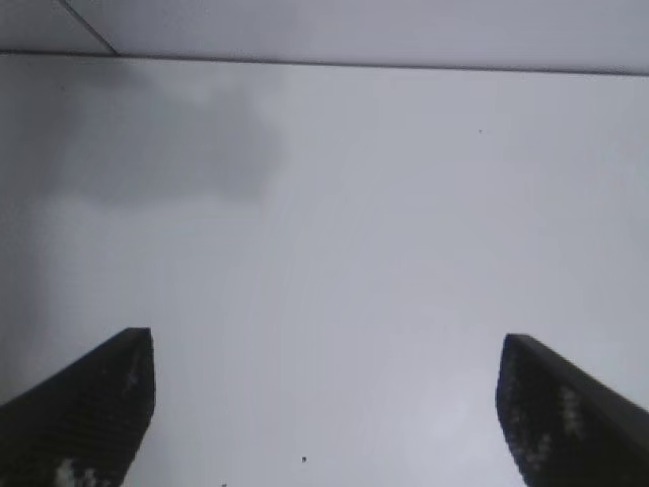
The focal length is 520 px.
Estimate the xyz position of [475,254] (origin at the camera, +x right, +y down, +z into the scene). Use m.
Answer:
(0.092, 0.014, 0.326)

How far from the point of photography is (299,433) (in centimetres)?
31.5

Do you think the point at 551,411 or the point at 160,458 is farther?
the point at 160,458

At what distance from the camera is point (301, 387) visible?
0.317 m

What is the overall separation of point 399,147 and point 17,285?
24.7 cm

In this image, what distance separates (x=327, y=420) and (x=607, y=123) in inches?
10.06

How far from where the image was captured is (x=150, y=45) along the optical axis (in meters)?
0.306

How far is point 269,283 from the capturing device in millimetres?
321

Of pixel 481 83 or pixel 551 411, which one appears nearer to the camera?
pixel 551 411

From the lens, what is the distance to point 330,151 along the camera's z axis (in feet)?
1.071

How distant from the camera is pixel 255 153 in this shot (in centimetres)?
32.5

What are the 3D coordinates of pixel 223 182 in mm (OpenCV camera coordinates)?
(-65, -31, 323)

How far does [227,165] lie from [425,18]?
0.142 m

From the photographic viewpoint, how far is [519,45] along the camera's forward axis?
0.305 meters

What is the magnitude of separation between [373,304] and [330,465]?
99mm

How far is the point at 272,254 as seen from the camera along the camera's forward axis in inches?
12.66

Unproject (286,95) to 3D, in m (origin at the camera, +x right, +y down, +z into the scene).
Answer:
(-0.026, -0.086, 0.328)

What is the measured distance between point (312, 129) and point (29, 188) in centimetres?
17.6

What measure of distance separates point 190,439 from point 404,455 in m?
0.129

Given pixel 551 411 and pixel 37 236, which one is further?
pixel 37 236

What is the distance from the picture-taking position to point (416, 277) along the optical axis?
324 mm
